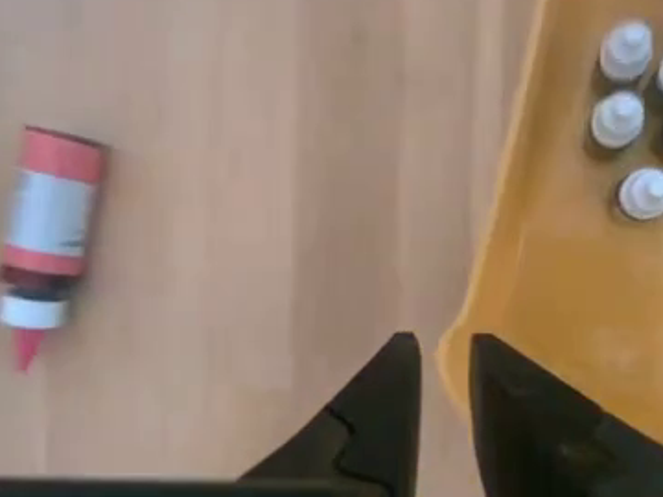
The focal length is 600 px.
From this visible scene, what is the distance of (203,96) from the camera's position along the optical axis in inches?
11.87

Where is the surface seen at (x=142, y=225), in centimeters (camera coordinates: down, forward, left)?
(-1.1, 30.9, 9.4)

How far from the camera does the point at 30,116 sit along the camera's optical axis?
0.33m

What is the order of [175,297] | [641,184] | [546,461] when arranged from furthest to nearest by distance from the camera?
[175,297] → [641,184] → [546,461]

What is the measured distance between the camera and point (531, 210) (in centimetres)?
24.8

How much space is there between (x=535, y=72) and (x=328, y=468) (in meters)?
0.23

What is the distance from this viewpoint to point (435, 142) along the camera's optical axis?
0.27 m

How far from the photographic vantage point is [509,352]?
0.314ft

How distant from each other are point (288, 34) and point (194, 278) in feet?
0.41

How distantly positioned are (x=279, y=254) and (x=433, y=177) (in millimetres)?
81

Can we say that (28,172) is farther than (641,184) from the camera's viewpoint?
Yes

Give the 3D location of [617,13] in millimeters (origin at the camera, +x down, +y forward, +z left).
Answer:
(-95, 237, -116)

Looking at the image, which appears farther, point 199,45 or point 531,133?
point 199,45

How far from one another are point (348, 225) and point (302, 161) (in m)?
0.04

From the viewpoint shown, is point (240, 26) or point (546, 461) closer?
point (546, 461)

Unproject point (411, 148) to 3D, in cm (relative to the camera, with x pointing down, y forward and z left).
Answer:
(-4.5, 26.8, -3.6)

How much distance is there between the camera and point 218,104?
29.9 centimetres

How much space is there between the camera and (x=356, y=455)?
6.4 cm

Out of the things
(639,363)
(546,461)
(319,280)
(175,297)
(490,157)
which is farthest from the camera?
(175,297)

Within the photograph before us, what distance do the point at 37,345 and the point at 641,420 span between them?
0.28 meters

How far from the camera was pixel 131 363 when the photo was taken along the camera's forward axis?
30.8cm

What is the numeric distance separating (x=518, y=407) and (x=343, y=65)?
231 mm

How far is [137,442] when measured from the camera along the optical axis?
1.002ft
